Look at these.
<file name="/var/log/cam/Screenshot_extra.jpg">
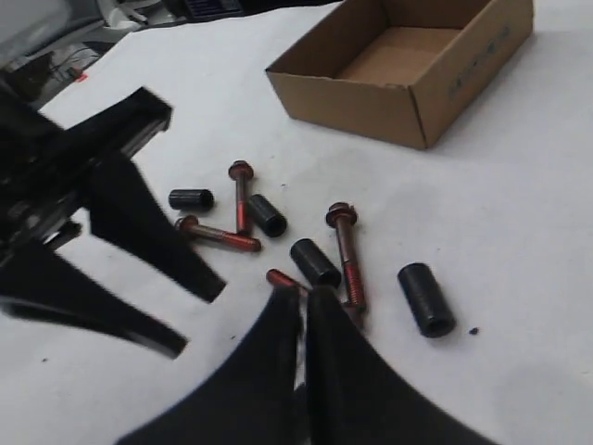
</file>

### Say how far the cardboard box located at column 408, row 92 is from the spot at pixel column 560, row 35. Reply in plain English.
The estimated distance from the spot at pixel column 560, row 35 to the cardboard box located at column 408, row 92 is 168 millimetres.

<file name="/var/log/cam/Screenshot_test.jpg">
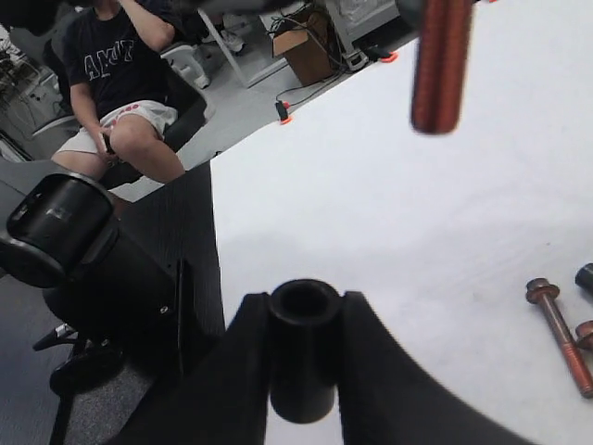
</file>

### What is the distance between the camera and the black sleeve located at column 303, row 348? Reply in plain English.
The distance between the lens and the black sleeve located at column 303, row 348 is 103 millimetres.

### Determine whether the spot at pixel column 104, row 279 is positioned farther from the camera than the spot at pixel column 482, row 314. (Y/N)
Y.

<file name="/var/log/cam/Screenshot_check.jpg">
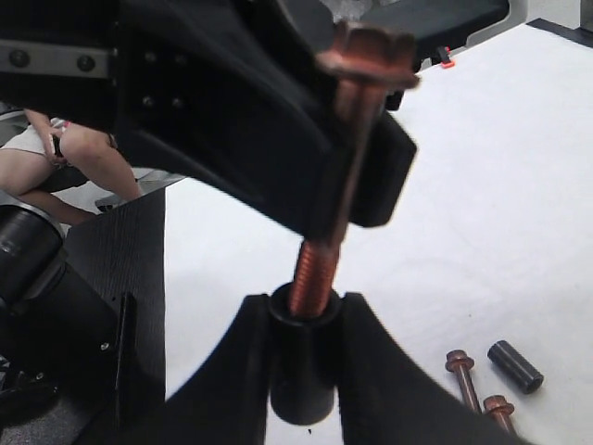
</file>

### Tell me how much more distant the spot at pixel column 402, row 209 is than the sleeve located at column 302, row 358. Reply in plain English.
Relative to the sleeve located at column 302, row 358, the spot at pixel column 402, row 209 is further back by 378 millimetres.

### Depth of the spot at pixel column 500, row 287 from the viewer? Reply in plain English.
The range from the camera to the spot at pixel column 500, row 287 is 375 millimetres.

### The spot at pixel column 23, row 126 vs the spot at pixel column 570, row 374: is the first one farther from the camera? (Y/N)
Y.

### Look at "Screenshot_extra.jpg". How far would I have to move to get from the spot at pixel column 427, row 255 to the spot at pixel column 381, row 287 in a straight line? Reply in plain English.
A string stretched from the spot at pixel column 427, row 255 to the spot at pixel column 381, row 287 would measure 34 millimetres.

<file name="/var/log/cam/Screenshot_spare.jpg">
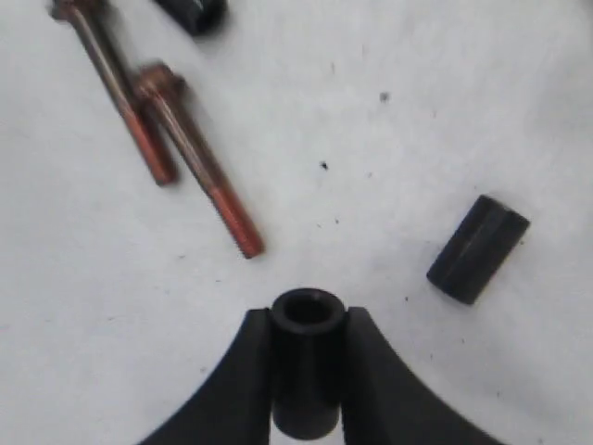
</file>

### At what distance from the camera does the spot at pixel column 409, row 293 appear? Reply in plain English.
The spot at pixel column 409, row 293 has a depth from the camera of 178 millimetres.

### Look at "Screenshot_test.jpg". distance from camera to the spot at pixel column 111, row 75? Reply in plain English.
Along the camera's viewing axis, the spot at pixel column 111, row 75 is 1781 millimetres out.

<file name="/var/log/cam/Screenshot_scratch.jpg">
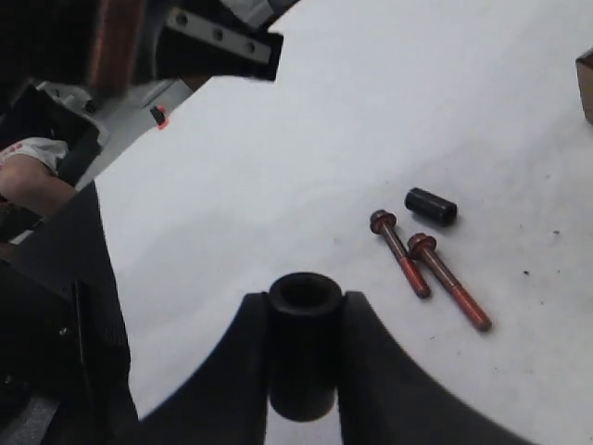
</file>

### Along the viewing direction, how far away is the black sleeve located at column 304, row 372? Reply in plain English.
Along the camera's viewing axis, the black sleeve located at column 304, row 372 is 104 millimetres out.

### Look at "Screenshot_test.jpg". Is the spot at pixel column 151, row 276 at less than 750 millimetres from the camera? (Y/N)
Y.

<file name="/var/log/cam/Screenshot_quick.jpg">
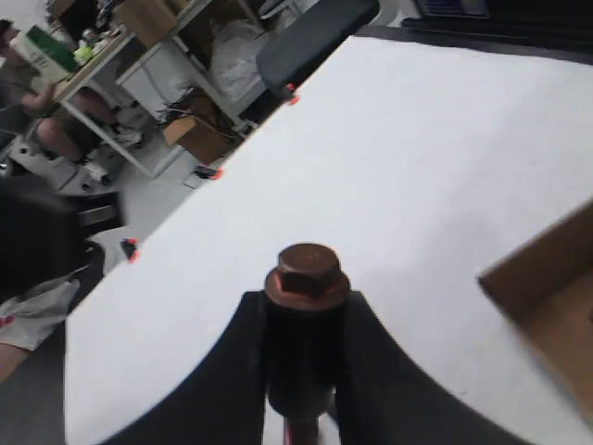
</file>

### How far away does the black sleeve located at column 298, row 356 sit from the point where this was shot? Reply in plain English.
Along the camera's viewing axis, the black sleeve located at column 298, row 356 is 103 millimetres out.

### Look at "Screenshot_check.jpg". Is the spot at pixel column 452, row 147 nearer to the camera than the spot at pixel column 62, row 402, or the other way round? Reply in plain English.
Of the two, the spot at pixel column 62, row 402 and the spot at pixel column 452, row 147, the one nearest the camera is the spot at pixel column 62, row 402.

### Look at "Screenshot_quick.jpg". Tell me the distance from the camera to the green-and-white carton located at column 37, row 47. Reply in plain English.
The green-and-white carton located at column 37, row 47 appears at a camera distance of 2309 millimetres.

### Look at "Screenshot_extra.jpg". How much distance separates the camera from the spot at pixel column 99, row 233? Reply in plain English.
The spot at pixel column 99, row 233 has a depth from the camera of 191 millimetres.

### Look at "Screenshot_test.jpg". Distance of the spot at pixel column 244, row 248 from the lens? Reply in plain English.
The range from the camera to the spot at pixel column 244, row 248 is 491 millimetres.

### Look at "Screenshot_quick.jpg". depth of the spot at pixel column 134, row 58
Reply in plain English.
The estimated depth of the spot at pixel column 134, row 58 from the camera is 2286 millimetres.

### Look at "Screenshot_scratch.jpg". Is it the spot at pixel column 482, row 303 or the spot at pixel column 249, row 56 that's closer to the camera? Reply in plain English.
Looking at the spot at pixel column 482, row 303 and the spot at pixel column 249, row 56, the camera sits closer to the spot at pixel column 249, row 56.

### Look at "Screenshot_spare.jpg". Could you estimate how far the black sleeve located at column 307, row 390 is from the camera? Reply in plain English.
In camera coordinates, the black sleeve located at column 307, row 390 has a depth of 105 millimetres.

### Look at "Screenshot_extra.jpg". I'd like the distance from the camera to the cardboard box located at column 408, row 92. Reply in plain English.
Looking through the camera, the cardboard box located at column 408, row 92 is about 294 millimetres away.

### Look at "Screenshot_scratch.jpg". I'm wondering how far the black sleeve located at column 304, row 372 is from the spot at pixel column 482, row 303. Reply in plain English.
Measured in 3D, the distance from the spot at pixel column 482, row 303 to the black sleeve located at column 304, row 372 is 204 millimetres.

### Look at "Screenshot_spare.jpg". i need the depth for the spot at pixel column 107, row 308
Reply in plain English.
Seen from the camera, the spot at pixel column 107, row 308 lies at a depth of 205 millimetres.

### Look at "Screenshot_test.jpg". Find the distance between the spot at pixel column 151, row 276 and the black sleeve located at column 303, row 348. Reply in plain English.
The Euclidean distance from the spot at pixel column 151, row 276 to the black sleeve located at column 303, row 348 measures 392 millimetres.

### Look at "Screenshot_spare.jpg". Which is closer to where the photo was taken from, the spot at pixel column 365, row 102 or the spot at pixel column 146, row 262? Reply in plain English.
Comparing the spot at pixel column 365, row 102 with the spot at pixel column 146, row 262, the nearer to the camera is the spot at pixel column 365, row 102.

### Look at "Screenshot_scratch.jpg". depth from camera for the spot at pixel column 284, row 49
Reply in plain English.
The distance between the camera and the spot at pixel column 284, row 49 comes out to 620 millimetres.

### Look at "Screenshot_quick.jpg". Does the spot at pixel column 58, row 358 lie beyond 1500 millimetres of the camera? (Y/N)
N.

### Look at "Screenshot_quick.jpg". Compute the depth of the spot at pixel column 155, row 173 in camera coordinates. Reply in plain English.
The spot at pixel column 155, row 173 is at a depth of 2788 millimetres.

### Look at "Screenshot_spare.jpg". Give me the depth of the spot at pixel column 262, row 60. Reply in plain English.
Seen from the camera, the spot at pixel column 262, row 60 lies at a depth of 175 millimetres.

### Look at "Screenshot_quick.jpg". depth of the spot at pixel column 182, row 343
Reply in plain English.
The spot at pixel column 182, row 343 lies at roughly 472 millimetres from the camera.

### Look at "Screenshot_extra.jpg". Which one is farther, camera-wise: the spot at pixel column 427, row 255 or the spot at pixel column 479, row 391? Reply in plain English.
Checking the spot at pixel column 427, row 255 against the spot at pixel column 479, row 391, the farther from the camera turns out to be the spot at pixel column 427, row 255.

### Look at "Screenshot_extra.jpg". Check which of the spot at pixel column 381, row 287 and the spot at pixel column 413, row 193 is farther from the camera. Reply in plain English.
Of the spot at pixel column 381, row 287 and the spot at pixel column 413, row 193, the one with the larger depth is the spot at pixel column 413, row 193.

